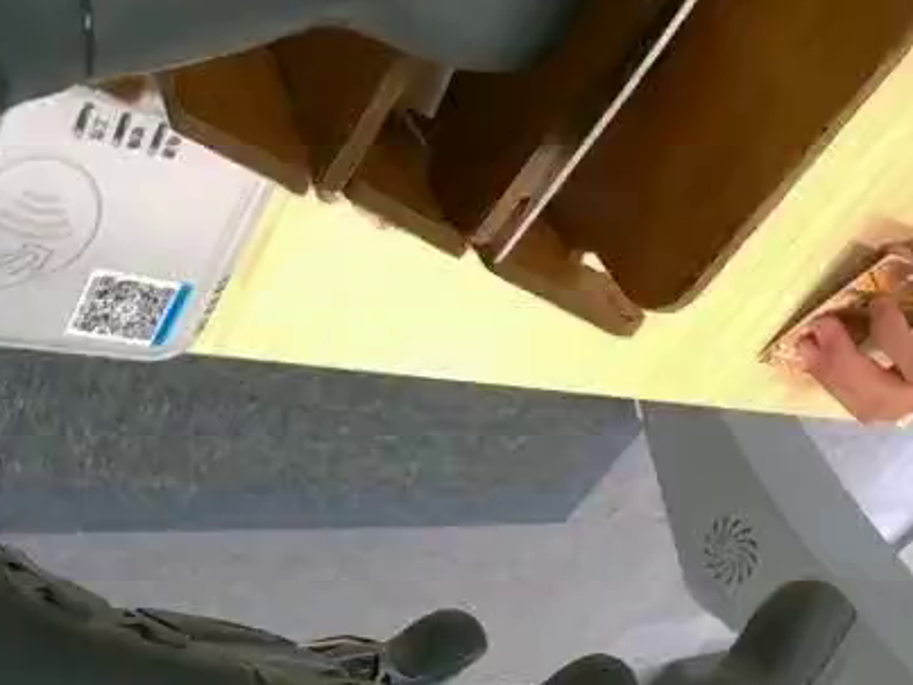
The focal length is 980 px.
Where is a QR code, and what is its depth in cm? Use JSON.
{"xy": [128, 307], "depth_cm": 25.3}
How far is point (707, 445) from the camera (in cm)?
138.8
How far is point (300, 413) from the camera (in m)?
1.60
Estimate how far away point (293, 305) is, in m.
0.32
